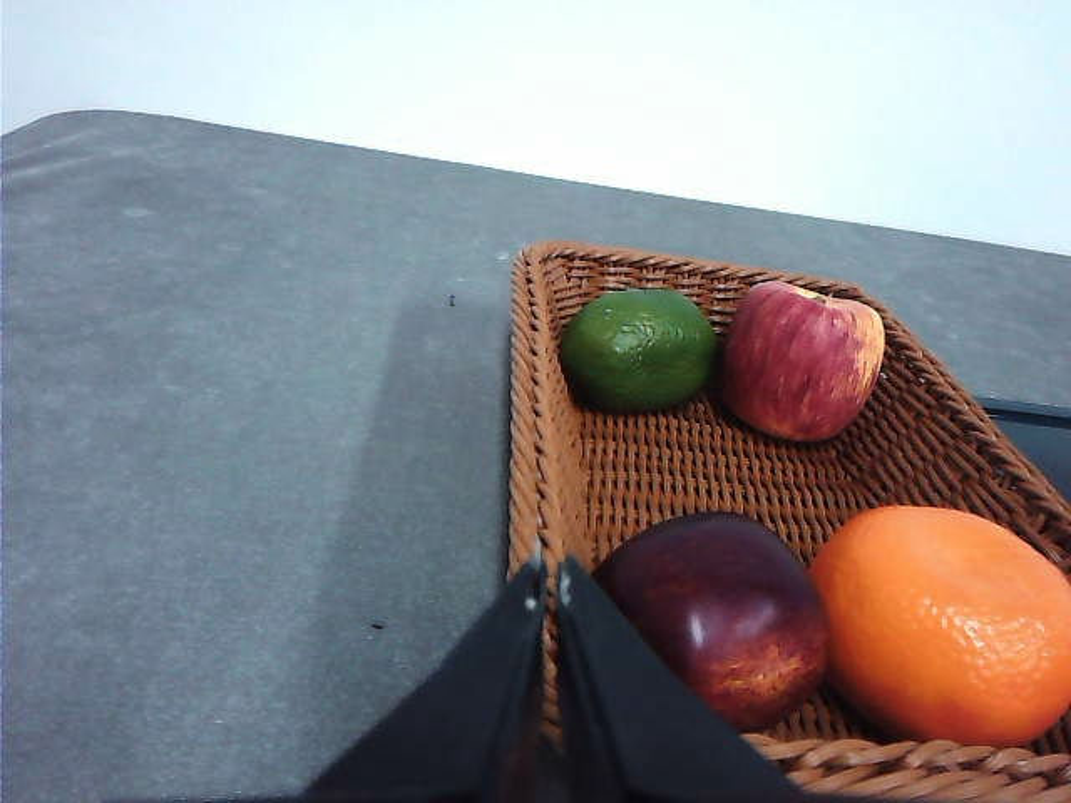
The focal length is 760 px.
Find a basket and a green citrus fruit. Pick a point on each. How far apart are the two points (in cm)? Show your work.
Basket: pixel (593, 475), depth ≈ 32.5 cm
Green citrus fruit: pixel (638, 347), depth ≈ 33.8 cm
Difference in the image plane ≈ 6.0 cm
Depth difference = 33.8 - 32.5 = 1.3 cm
Distance = √(difference in the image plane² + depth difference²) = √(6.0² + 1.3²) = 6.1 cm
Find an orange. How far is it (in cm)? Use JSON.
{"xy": [949, 618], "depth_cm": 20.8}
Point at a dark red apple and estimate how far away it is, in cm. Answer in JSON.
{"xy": [720, 598], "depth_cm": 19.7}
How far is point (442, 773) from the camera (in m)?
0.071
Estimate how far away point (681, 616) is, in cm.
19.5
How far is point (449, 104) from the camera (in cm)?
68.3
